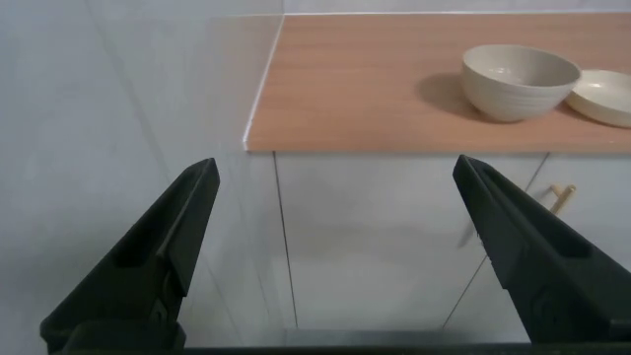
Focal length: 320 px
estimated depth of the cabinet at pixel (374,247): 61.0 cm
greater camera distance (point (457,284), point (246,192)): point (457,284)
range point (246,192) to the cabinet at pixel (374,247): 27.5 cm
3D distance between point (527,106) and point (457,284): 42.9 cm
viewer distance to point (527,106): 41.1 cm
